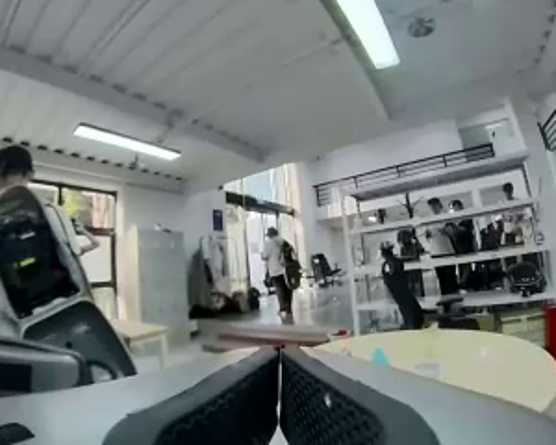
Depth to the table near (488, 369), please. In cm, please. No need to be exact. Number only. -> 71
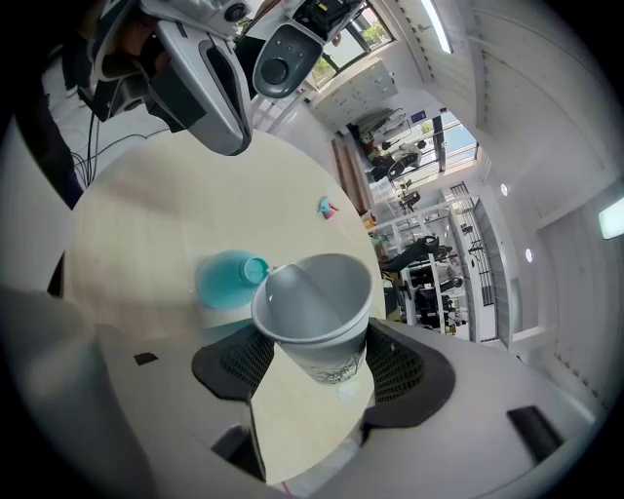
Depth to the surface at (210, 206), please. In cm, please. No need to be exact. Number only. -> 22
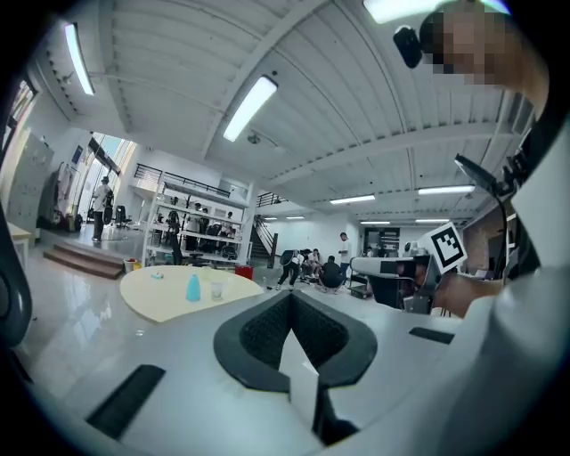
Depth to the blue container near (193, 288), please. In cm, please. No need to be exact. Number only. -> 59
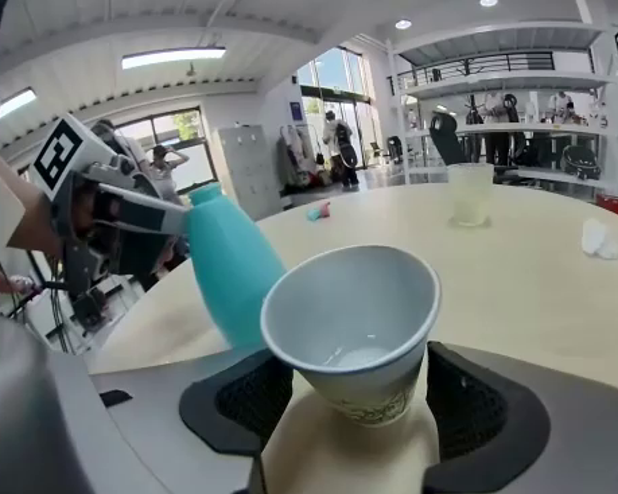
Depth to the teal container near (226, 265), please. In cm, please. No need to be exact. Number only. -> 14
